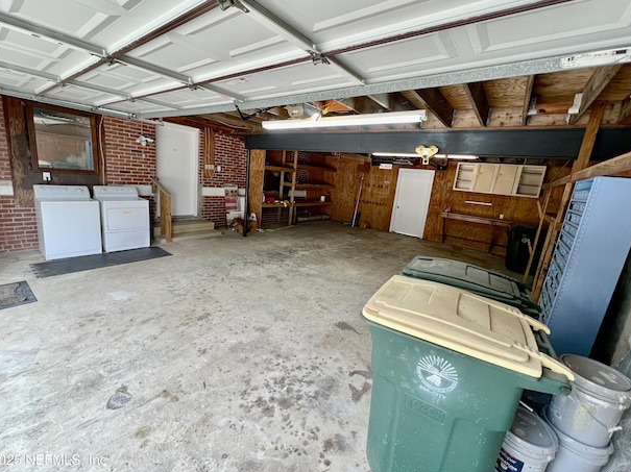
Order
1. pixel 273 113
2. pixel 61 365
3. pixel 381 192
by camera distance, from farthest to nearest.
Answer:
pixel 381 192 > pixel 273 113 > pixel 61 365

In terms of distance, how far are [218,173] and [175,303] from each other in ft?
13.7

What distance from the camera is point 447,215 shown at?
279 inches

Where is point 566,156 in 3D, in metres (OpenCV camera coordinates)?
(2.70, -0.85, 2.88)

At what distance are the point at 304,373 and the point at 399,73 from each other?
236 centimetres

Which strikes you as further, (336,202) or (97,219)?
(336,202)

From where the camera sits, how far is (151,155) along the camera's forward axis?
524cm

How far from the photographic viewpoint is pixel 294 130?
4684 millimetres

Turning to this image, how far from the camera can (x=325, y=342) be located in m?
2.60

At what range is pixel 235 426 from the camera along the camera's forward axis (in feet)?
5.43

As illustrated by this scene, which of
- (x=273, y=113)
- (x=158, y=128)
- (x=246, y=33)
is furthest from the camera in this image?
(x=158, y=128)

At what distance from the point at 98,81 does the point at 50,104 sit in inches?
88.8

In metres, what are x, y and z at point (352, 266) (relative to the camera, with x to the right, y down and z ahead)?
(0.67, 0.55, 4.92)

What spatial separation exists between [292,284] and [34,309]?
8.98 ft

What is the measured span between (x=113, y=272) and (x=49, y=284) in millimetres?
635

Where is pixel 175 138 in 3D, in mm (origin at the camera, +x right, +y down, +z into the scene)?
(-3008, -2110, 5657)

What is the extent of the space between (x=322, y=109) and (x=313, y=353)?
8.57ft

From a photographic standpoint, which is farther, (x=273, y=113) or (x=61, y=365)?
(x=273, y=113)

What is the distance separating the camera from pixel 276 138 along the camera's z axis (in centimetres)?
515

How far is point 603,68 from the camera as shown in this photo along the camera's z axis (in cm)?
173

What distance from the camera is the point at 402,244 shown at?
6.93 metres

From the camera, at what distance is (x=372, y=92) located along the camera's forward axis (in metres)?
2.13

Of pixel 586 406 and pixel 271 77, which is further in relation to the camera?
pixel 271 77
